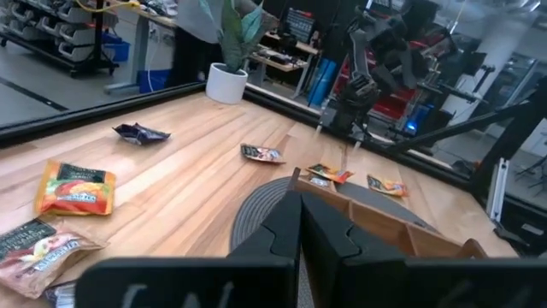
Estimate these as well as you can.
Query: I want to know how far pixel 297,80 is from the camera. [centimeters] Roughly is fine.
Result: The camera is 453 cm from pixel 297,80.
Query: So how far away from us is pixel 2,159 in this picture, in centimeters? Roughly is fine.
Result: About 30 cm.
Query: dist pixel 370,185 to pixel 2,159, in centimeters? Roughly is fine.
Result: They're about 54 cm apart.
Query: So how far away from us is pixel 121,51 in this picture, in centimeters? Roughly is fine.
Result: Roughly 324 cm from the viewpoint.
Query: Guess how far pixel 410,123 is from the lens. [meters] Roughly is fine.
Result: Roughly 3.89 m.
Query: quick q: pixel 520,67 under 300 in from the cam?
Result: yes
